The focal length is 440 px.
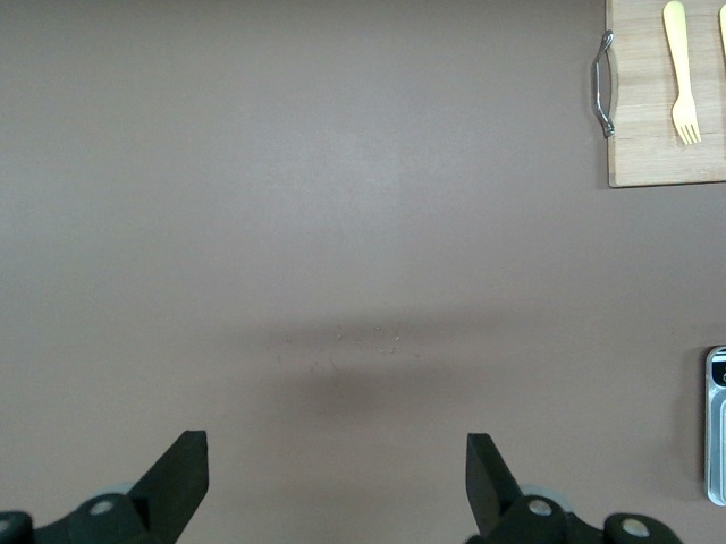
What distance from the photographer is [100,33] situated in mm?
511

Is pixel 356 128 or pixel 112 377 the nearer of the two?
pixel 356 128

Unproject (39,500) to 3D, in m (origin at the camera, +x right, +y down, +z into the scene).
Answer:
(-0.431, 0.294, 0.574)

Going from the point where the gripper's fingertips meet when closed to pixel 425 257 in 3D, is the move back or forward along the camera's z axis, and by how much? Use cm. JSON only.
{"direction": "forward", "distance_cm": 37.2}

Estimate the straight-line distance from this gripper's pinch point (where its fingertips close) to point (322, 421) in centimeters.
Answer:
41.7

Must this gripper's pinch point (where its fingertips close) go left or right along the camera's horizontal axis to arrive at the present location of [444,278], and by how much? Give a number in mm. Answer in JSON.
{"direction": "right", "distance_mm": 105}

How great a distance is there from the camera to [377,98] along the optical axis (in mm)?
516

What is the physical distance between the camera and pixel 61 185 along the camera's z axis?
1.737 ft

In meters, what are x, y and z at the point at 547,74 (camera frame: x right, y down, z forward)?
(0.212, -0.238, 0.512)

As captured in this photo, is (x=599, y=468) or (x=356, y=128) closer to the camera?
(x=356, y=128)

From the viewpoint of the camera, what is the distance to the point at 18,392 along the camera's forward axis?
0.559 metres

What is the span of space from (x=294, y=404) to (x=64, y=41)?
51.3 cm

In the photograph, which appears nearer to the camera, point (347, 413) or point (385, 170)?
point (385, 170)

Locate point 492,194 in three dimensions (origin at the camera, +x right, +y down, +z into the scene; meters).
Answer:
(0.152, -0.099, 0.528)

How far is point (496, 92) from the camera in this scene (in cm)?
51.5

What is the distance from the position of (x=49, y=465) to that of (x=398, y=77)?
662 millimetres

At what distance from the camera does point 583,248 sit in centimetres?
53.4

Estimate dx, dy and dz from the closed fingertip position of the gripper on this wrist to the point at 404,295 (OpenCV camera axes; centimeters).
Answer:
(5.7, -4.0, 37.7)

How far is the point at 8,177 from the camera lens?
1.735ft

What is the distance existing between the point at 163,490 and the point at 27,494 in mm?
642

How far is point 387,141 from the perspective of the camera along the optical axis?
52.2cm

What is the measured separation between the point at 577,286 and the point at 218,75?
502 mm

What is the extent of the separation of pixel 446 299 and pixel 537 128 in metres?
0.231

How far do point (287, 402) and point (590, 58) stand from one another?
555 mm

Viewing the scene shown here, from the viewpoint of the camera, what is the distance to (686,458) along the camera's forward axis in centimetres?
56.2
